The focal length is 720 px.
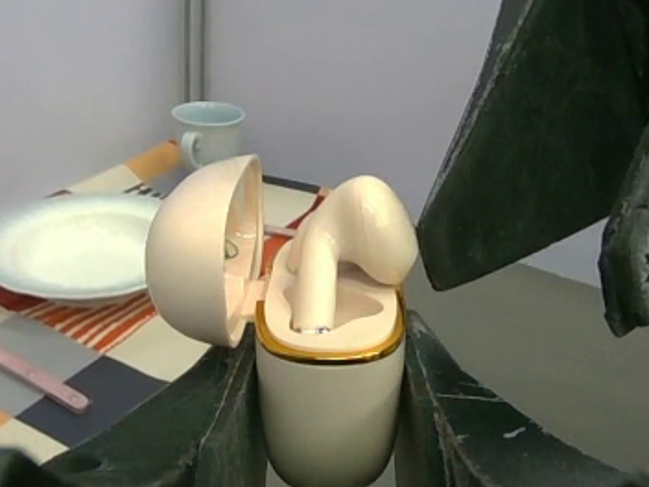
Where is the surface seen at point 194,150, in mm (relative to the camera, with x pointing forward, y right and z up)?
(834, -150, 108)

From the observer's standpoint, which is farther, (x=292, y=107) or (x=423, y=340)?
(x=292, y=107)

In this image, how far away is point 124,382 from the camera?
558 millimetres

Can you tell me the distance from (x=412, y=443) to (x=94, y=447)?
0.151ft

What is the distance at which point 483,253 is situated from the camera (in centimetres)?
13.5

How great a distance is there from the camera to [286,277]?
0.115m

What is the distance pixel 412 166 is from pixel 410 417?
0.782 metres

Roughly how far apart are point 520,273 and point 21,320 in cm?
49.7

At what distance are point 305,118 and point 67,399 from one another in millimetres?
518

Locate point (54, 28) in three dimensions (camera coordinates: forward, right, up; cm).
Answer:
(78.8, -29.8, 23.7)

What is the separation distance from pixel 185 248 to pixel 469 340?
1.910ft

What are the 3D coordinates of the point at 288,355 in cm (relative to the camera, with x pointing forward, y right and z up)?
(9.8, -0.5, -1.5)

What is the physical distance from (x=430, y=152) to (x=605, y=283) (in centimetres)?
77.4

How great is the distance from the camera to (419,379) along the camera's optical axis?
0.107 m

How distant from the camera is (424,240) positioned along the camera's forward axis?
0.130m

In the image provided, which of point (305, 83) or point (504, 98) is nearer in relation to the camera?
point (504, 98)

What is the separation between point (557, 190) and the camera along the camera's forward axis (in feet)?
0.467

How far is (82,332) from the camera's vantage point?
0.609 meters

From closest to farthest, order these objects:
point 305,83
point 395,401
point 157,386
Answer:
point 395,401
point 157,386
point 305,83

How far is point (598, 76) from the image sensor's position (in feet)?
0.478

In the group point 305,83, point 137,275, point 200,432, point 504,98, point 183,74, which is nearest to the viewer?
point 200,432

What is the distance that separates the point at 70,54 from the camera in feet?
2.685

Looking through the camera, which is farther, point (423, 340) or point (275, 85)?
point (275, 85)
